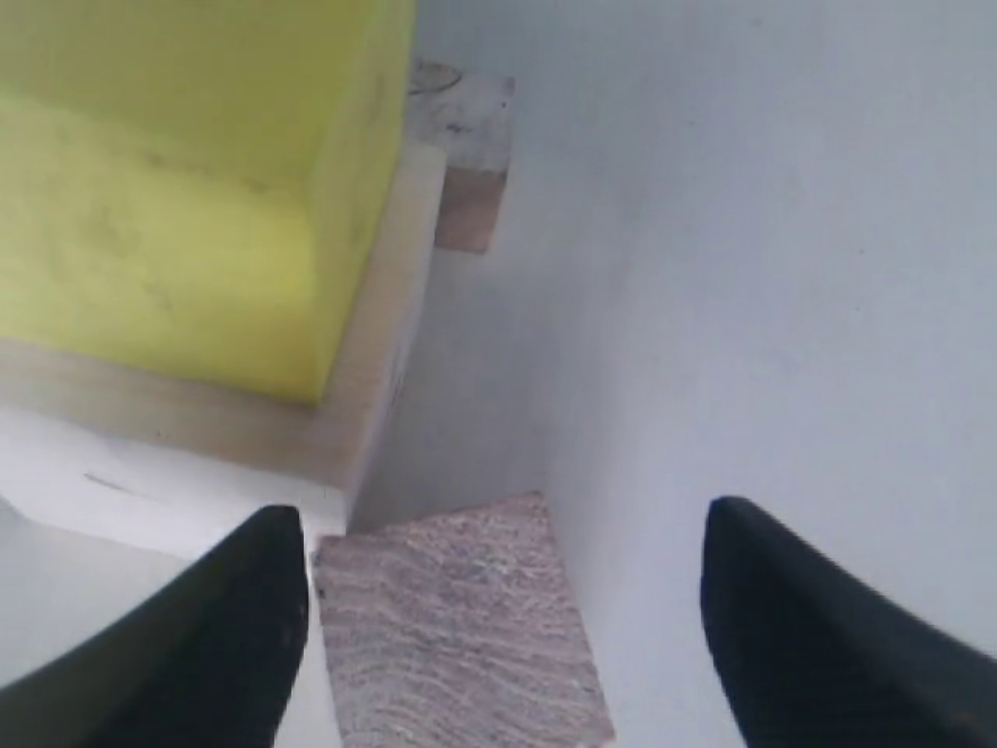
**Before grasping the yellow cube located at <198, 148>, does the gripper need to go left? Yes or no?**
yes

